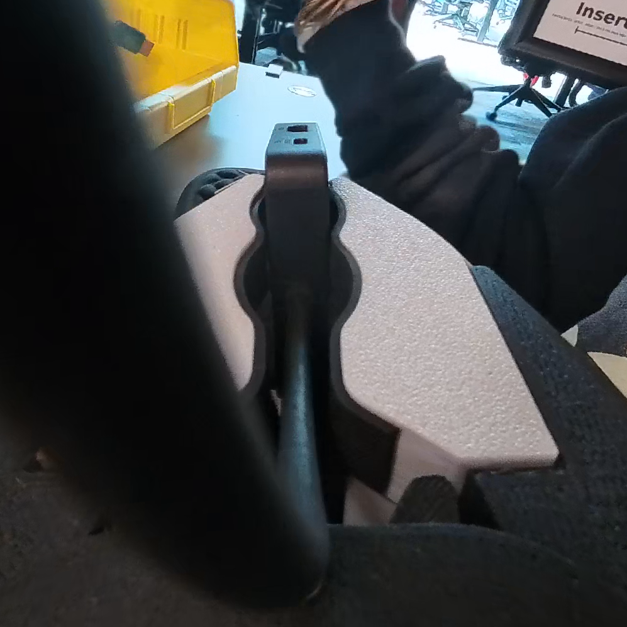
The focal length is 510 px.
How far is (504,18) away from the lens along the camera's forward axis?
4249 mm

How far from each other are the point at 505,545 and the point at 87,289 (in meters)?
0.048

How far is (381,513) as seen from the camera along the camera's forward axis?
0.131m

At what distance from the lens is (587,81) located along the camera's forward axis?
0.473m

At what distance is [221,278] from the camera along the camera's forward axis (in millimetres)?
92

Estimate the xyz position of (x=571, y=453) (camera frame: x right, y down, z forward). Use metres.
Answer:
(0.032, 0.016, 0.069)

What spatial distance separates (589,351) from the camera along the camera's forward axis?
215 millimetres

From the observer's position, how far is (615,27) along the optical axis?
17.49 inches

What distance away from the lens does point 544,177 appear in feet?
1.049

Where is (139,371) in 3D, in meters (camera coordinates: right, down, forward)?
(-0.015, 0.004, 0.045)

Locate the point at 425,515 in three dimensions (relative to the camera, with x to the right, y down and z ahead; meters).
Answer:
(0.012, 0.022, 0.062)

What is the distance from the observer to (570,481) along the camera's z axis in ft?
0.217

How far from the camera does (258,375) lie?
77 millimetres
